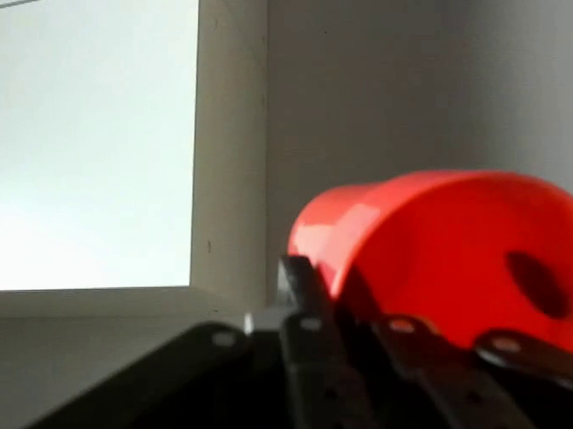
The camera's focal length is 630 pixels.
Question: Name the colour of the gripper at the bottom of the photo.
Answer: Black

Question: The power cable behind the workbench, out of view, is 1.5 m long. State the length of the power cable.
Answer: 1.5 m

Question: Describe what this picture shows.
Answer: A black gripper is at a rounded, hollow red object that looks like a cup, with a pale box-like structure and a grey surface behind them.

Question: Let me know the depth of the cup at (484, 247).
Answer: 0.200 m

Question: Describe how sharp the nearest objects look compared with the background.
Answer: The nearest objects look blurry, while the background edges are somewhat sharper.

